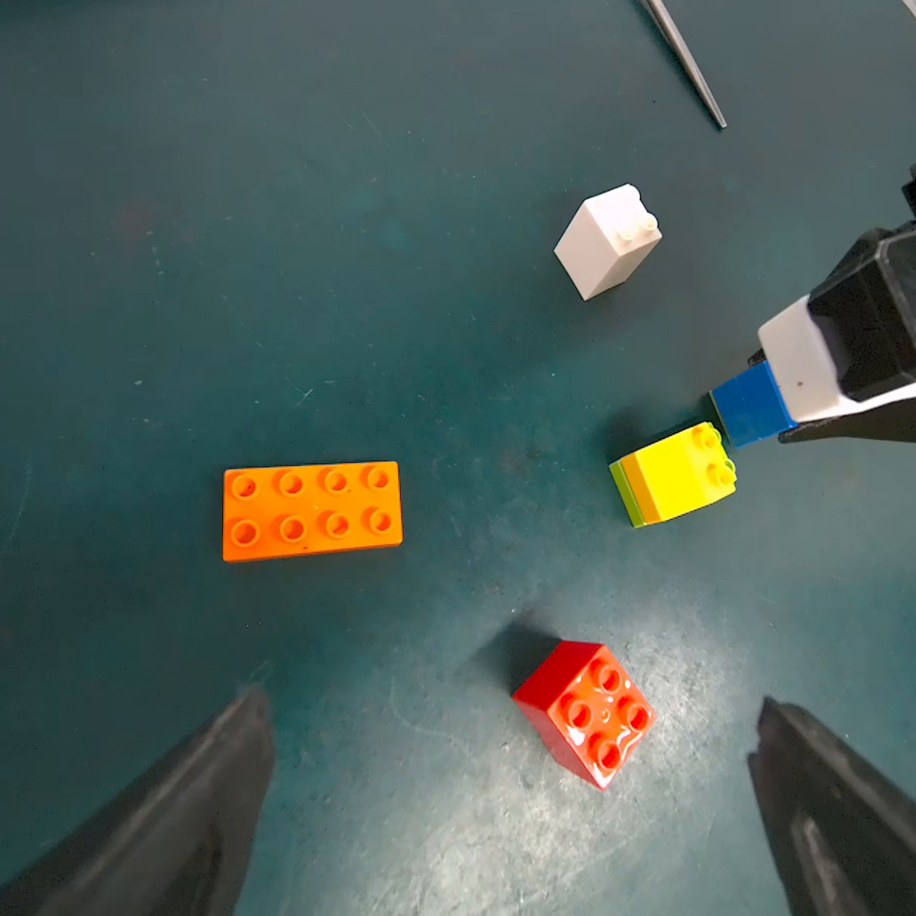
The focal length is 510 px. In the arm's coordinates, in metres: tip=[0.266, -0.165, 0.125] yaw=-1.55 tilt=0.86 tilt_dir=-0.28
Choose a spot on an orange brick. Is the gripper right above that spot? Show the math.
Orange brick: at (311, 507)
Where the gripper would land: (420, 687)
Gap right in the image ≈ -0.046 m
Gap up in the image ≈ 0.061 m
Image right, in the arm's axes = (cos(yaw), sin(yaw)) = (cos(-1.55), sin(-1.55)) = (0.021, -1.000)
Image up, in the arm's axes = (-sin(yaw), cos(yaw)) = (1.000, 0.021)
Move = gap right × image right + gap up × image up = -0.046 × (0.021, -1.000) + 0.061 × (1.000, 0.021) = (0.060, 0.047) m
Goal = tip + move = (0.266, -0.165) + (0.060, 0.047) = (0.326, -0.118) m
Length of the move = √(0.060² + 0.047²) = 0.076 m
Lined up (within 0.02 m)? 0.076 ≥ 0.02, so no
